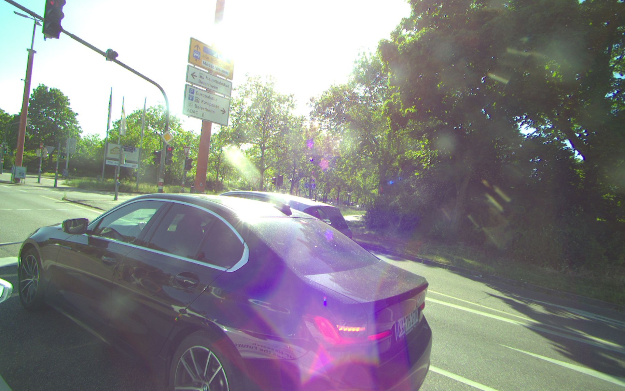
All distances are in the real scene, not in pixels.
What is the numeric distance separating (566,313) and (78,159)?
7344 cm

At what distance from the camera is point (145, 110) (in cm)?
3522

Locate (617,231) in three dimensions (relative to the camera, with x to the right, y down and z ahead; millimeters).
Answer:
(10067, 882, 10670)

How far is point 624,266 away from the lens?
1043cm

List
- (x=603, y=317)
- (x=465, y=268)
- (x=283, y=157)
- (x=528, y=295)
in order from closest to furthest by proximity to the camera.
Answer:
(x=603, y=317)
(x=528, y=295)
(x=465, y=268)
(x=283, y=157)

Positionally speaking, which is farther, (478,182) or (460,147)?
(478,182)

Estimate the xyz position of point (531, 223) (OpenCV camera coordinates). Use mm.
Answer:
(8309, 691, 12294)

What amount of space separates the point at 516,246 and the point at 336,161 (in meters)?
19.5

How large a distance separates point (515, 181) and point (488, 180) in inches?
56.5

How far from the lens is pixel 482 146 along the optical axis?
38.5 ft

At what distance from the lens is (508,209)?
45.5ft

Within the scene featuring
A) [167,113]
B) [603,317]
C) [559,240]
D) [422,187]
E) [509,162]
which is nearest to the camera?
[603,317]

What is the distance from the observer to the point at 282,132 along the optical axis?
3346cm

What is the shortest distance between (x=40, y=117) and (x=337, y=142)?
2014 inches

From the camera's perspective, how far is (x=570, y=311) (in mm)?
6929

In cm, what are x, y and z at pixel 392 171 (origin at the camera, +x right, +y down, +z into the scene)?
(850, -338, 3479)

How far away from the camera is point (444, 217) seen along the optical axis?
15.9m

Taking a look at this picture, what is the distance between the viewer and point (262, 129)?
3355cm

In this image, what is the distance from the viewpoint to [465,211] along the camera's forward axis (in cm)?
1317

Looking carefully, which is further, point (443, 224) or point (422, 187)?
point (422, 187)

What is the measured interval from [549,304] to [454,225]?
6.58 m

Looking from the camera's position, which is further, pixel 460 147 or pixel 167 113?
pixel 167 113

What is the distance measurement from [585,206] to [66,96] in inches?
2831
